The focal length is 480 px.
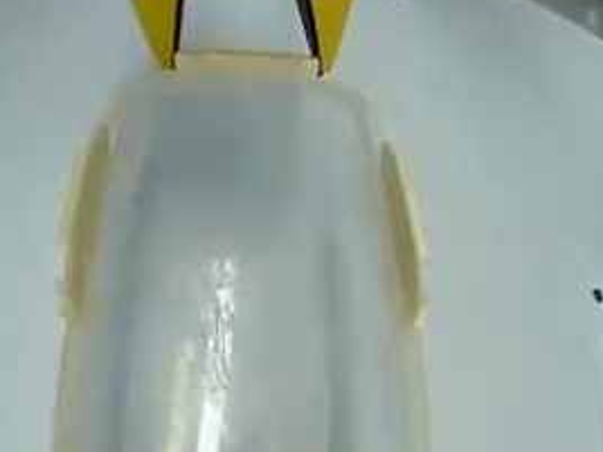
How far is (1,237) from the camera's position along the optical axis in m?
0.217

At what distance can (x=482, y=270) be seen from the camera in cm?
28.0

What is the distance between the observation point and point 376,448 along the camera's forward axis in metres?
0.200

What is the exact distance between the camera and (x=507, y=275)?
28.4 cm

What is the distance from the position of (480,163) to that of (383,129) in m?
0.079

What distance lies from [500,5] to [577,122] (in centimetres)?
21.4

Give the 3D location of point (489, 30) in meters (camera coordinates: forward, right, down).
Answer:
(0.476, 0.216, -0.226)

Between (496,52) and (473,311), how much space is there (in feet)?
1.039

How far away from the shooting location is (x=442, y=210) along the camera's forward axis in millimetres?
298

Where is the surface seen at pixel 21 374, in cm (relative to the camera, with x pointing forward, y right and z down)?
(18.3, -12.9, 6.6)

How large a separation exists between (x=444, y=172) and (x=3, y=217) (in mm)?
280

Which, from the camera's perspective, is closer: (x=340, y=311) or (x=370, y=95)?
(x=340, y=311)

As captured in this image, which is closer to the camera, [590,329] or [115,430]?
[115,430]

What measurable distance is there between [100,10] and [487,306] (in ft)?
1.207

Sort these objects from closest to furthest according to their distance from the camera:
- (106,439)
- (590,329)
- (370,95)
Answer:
(106,439) < (590,329) < (370,95)

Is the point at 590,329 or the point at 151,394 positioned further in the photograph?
the point at 590,329

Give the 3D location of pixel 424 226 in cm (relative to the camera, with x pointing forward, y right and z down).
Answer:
(28.7, 7.6, -0.1)

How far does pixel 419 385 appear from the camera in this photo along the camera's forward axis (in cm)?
22.6

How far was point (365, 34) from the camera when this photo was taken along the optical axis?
15.54 inches

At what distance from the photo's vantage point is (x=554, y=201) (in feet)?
1.115

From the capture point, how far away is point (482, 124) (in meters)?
0.364

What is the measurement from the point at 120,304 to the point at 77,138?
0.396 feet

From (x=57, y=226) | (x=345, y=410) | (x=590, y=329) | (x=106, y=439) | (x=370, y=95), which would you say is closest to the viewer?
(x=106, y=439)
